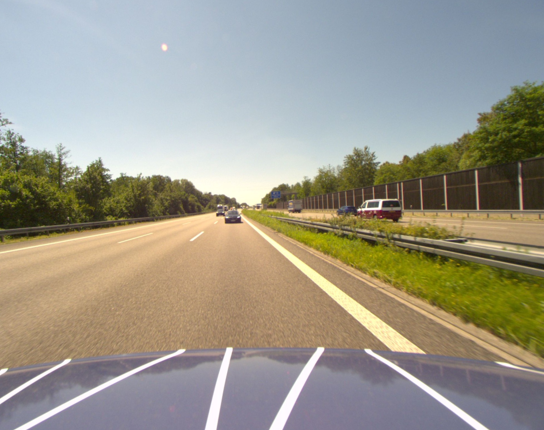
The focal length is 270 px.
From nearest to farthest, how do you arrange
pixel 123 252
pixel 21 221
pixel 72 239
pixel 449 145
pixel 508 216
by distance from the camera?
pixel 123 252
pixel 72 239
pixel 21 221
pixel 508 216
pixel 449 145

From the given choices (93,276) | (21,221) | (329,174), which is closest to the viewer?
(93,276)

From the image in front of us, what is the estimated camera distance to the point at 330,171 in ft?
256

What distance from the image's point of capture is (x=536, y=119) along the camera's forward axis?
27.3 m

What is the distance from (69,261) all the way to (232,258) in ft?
18.8

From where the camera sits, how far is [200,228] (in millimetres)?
23043

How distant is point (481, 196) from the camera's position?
30279mm

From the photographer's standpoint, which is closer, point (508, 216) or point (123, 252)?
point (123, 252)

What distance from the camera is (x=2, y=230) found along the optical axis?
51.7 feet

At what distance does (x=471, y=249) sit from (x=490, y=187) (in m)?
28.4

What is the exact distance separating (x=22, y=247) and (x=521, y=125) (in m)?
37.6

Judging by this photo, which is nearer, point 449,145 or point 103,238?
point 103,238

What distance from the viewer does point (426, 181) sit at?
124ft

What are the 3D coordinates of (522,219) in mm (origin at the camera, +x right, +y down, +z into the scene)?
(19120, 328, 24662)

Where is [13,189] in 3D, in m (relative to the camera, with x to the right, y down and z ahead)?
(-20.25, -1.99, 17.97)

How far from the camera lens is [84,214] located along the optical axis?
26731mm

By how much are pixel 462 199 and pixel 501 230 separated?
57.1 feet

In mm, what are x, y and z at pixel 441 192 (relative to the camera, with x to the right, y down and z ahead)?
(19243, -2700, 35362)

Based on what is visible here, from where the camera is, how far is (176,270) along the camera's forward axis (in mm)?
7252

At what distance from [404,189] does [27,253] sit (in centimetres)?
4358

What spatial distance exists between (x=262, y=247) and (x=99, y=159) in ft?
211

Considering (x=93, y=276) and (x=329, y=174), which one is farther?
(x=329, y=174)

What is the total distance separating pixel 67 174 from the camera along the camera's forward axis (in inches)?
2245
